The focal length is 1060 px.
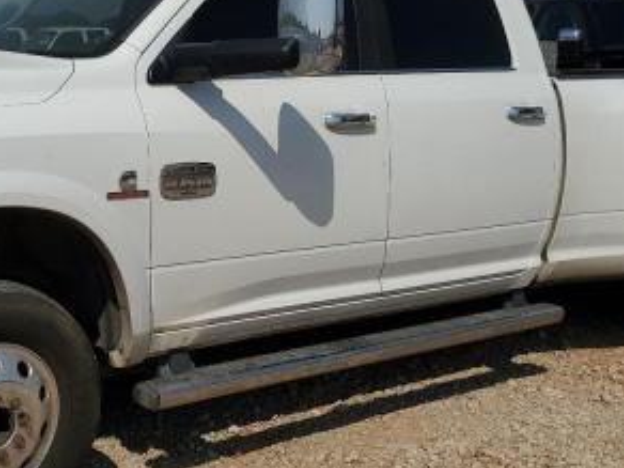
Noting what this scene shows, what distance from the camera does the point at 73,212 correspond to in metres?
3.23

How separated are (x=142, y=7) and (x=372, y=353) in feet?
5.12

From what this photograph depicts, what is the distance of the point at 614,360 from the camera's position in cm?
550

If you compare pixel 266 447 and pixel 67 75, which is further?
pixel 266 447

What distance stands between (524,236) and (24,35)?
7.48 ft

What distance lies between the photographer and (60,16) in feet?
12.9

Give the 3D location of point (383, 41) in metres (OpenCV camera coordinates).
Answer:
(0.28, -0.76, 4.24)

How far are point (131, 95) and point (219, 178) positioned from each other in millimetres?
419

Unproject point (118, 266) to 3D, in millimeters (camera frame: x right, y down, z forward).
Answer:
(-623, 104, 3395)

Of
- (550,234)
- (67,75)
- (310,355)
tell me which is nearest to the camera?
(67,75)

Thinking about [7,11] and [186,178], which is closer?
[186,178]

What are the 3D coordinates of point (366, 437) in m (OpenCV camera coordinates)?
(0.21, 0.80, 4.31)

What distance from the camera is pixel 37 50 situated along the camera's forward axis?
3.76 metres

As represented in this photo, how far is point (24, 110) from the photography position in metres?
3.17

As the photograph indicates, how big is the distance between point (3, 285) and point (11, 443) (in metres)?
0.48

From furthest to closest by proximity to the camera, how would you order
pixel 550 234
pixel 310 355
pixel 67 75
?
1. pixel 550 234
2. pixel 310 355
3. pixel 67 75

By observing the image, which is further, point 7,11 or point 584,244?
point 584,244

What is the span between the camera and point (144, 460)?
3974 mm

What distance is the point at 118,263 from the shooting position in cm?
339

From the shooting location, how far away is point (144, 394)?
3496mm

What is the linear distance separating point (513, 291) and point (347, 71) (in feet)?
4.69

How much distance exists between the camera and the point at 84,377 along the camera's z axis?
3333 mm

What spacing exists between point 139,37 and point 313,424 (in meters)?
1.78
